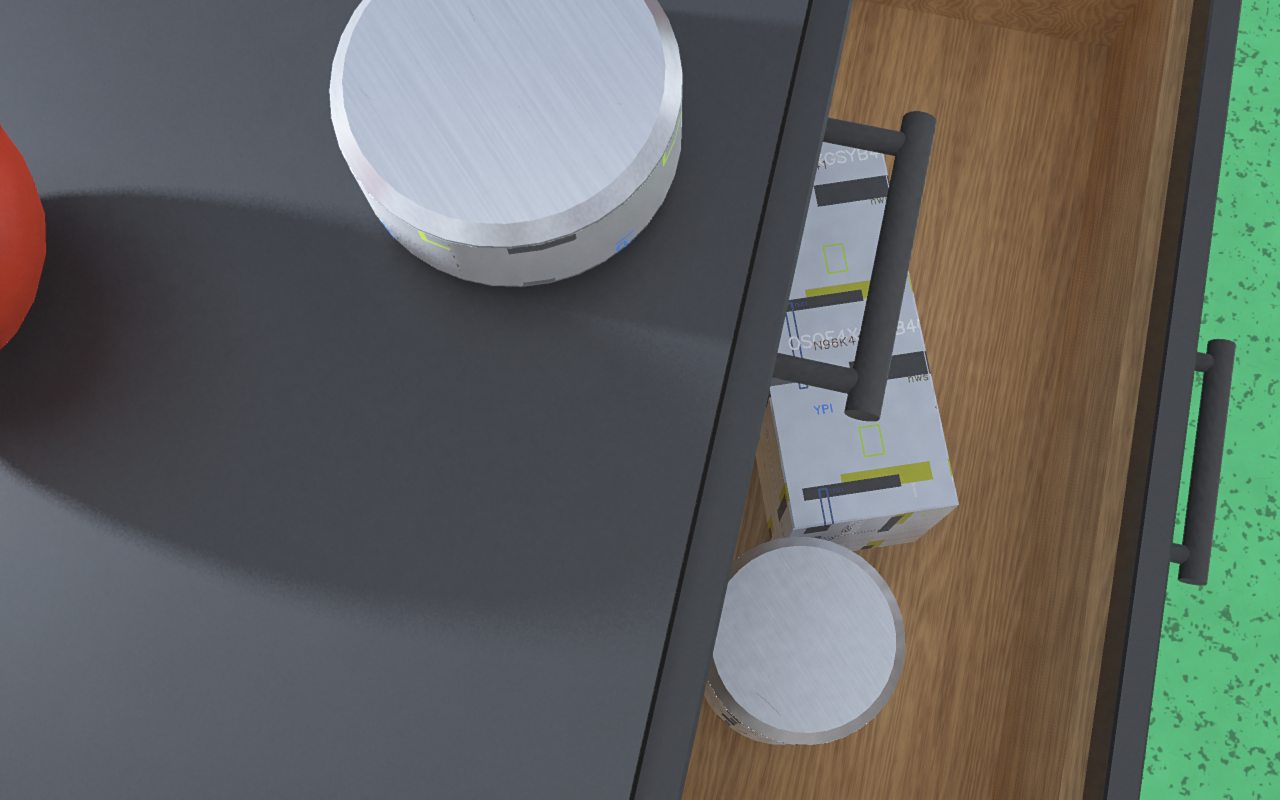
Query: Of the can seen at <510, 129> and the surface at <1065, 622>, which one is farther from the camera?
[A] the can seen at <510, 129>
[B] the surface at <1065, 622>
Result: B
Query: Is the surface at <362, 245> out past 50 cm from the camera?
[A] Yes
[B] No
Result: B
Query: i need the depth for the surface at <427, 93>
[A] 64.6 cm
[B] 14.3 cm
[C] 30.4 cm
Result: C
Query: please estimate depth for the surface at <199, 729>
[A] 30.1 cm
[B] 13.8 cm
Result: A
